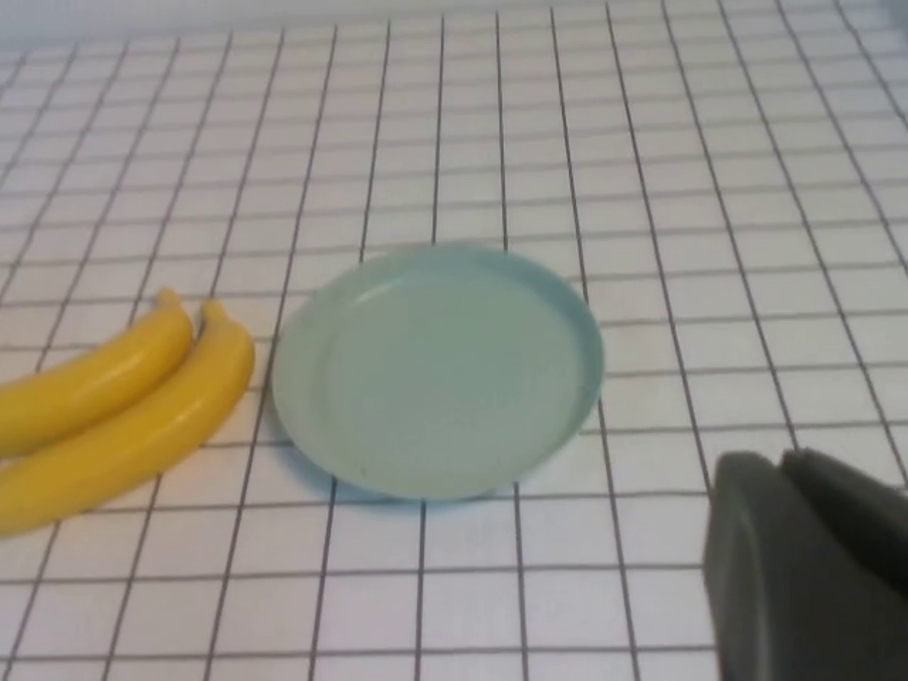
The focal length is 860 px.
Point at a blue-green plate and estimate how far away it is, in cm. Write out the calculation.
Location: (437, 369)
Edge pixels: (271, 381), (604, 364)
Span in the image = sqrt((604 - 271)^2 + (381 - 364)^2) = 333 px
Real span: about 18.9 cm
Distance from the camera = focal length * real span / span in the image = 860 * 18.9 / 333 = 48.8 cm
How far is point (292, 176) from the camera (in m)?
0.642
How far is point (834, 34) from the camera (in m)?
0.695
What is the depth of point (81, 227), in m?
0.626
